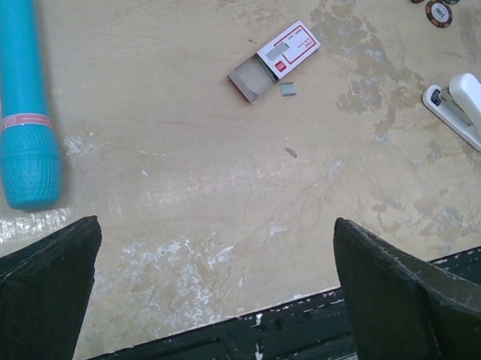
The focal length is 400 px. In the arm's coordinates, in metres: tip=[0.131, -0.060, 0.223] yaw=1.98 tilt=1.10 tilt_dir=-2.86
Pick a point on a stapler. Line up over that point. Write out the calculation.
Stapler: pixel (458, 102)
Spot straight below the gripper: (165, 244)
Gap right in the image: about 0.306 m
Gap up in the image: about 0.154 m
Image right, in the arm's axes = (cos(yaw), sin(yaw)) = (cos(1.98), sin(1.98)) = (-0.398, 0.917)
Image up, in the arm's axes = (-sin(yaw), cos(yaw)) = (-0.917, -0.398)
Move = gap right * image right + gap up * image up = 0.306 * (-0.398, 0.917) + 0.154 * (-0.917, -0.398) = (-0.263, 0.219) m
Target = tip + move = (0.131, -0.060) + (-0.263, 0.219) = (-0.132, 0.159) m
Length of the move = sqrt((-0.263)^2 + 0.219^2) = 0.342 m
Lined up already (within 0.02 m)? 0.342 >= 0.02, so no
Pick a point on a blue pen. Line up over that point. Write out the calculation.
Blue pen: pixel (29, 164)
Spot straight below the gripper: (165, 244)
Gap right in the image: about -0.107 m
Gap up in the image: about 0.055 m
Image right, in the arm's axes = (cos(yaw), sin(yaw)) = (cos(1.98), sin(1.98)) = (-0.398, 0.917)
Image up, in the arm's axes = (-sin(yaw), cos(yaw)) = (-0.917, -0.398)
Move = gap right * image right + gap up * image up = -0.107 * (-0.398, 0.917) + 0.055 * (-0.917, -0.398) = (-0.008, -0.120) m
Target = tip + move = (0.131, -0.060) + (-0.008, -0.120) = (0.123, -0.180) m
Length of the move = sqrt((-0.008)^2 + (-0.120)^2) = 0.120 m
Lined up already (within 0.02 m)? 0.120 >= 0.02, so no
